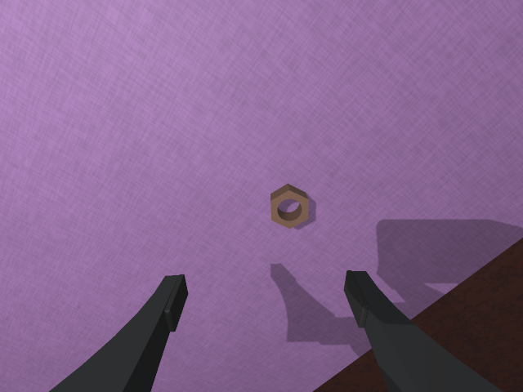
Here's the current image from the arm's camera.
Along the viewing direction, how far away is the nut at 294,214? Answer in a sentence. It's roughly 17.6 centimeters from the lens.
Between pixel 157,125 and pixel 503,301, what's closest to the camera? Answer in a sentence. Pixel 157,125 is nearer.
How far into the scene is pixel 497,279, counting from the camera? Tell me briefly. 135.4 centimeters or so.
